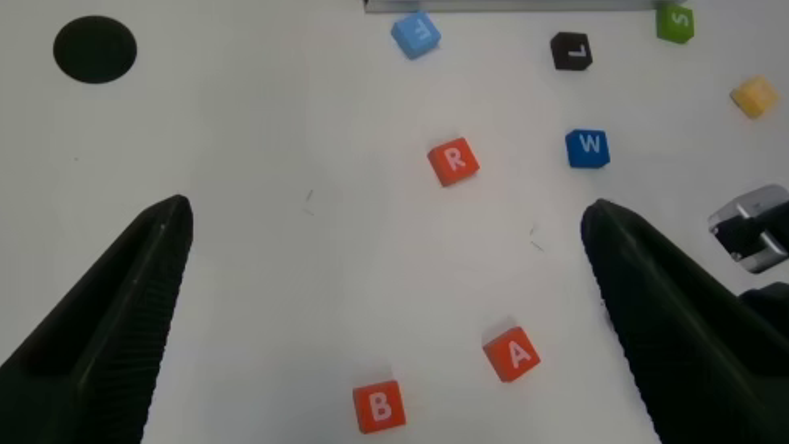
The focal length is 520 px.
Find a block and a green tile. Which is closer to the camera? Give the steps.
Block: pixel (375, 398), depth: about 34.8 cm
Green tile: pixel (677, 23), depth: about 49.5 cm
Depths: 34.8 < 49.5
Closer to the camera: block
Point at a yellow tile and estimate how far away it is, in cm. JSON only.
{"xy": [755, 97], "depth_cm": 49.4}
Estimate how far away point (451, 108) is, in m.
0.438
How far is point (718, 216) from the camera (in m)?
0.296
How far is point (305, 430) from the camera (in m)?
0.347
